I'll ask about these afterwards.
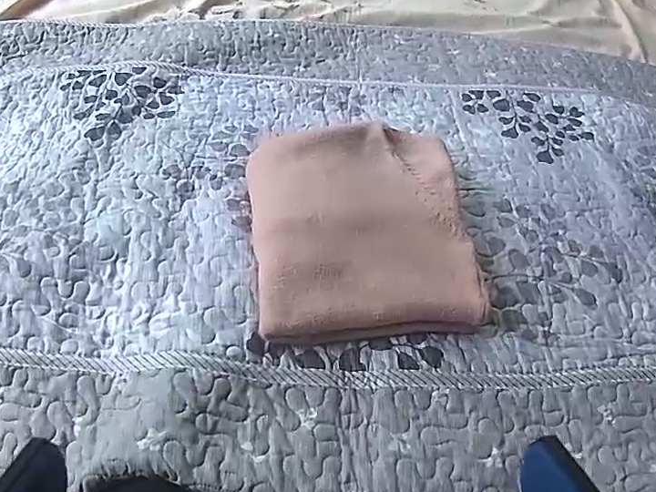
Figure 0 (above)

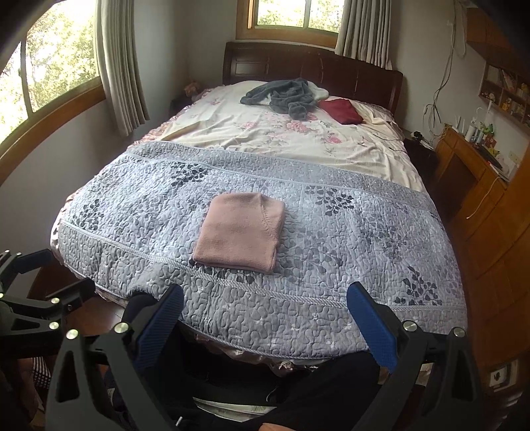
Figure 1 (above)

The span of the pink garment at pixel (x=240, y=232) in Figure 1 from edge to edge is 8.6 in.
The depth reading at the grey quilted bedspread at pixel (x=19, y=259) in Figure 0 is 21.3 in.
